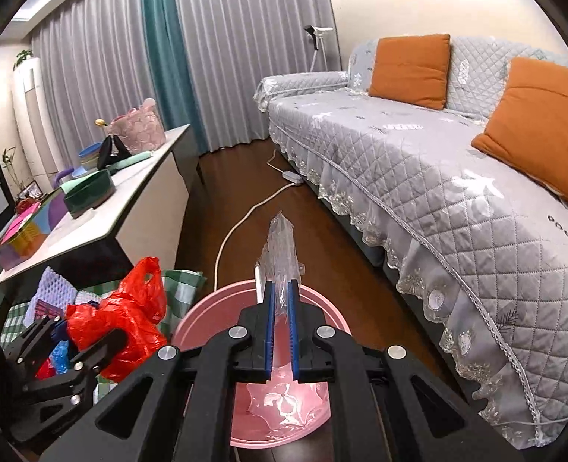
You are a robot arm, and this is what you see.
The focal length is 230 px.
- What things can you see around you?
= I can see a covered sofa with cushions, a pink basin, a red plastic bag, a white-topped table, curtains and a white cable.
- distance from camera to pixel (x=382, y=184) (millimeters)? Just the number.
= 449
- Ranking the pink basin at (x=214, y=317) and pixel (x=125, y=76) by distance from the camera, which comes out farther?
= pixel (x=125, y=76)
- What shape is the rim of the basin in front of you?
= Round
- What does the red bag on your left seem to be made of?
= Thin plastic
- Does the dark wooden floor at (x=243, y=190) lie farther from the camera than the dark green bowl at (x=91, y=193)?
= yes
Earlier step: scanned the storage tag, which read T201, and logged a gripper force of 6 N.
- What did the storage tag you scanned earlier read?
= T201
